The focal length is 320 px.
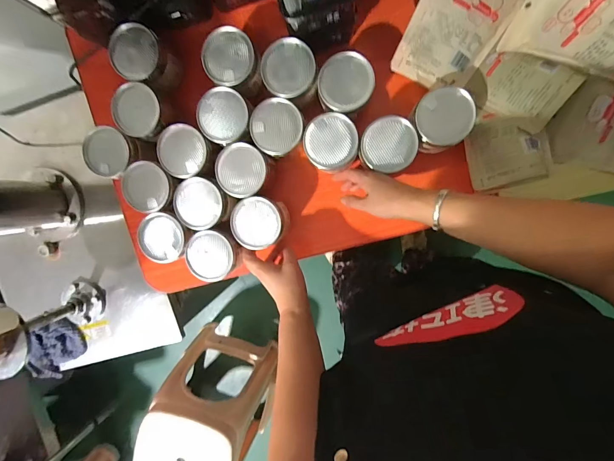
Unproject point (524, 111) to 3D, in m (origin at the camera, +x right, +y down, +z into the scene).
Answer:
(0.316, -0.172, 0.469)

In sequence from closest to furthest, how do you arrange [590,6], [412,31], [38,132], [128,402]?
[590,6]
[412,31]
[38,132]
[128,402]

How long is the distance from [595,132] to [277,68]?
0.484 m

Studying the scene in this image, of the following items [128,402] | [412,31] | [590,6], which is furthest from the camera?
[128,402]

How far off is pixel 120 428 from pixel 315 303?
3.808 ft

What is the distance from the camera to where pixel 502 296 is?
288 millimetres

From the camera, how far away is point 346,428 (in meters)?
0.415

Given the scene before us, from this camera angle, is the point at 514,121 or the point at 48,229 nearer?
the point at 514,121

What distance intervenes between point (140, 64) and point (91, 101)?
0.169 metres

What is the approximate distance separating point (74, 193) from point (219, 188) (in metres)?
0.489

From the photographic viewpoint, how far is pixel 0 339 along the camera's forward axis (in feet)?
1.890

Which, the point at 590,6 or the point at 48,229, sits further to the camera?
the point at 48,229

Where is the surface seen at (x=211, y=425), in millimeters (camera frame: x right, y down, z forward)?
(-303, 617, 1026)

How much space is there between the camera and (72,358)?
0.834 m

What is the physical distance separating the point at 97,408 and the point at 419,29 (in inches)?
72.31

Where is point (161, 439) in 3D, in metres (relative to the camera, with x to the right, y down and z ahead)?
(-0.437, 0.630, 0.975)

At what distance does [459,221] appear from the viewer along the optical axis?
0.380 m

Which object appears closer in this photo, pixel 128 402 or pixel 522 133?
pixel 522 133

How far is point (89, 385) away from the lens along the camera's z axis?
4.600 ft

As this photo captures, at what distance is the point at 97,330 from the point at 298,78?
77.2cm

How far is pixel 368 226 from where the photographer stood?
0.559 metres

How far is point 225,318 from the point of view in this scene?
1434mm

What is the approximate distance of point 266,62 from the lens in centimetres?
47.8
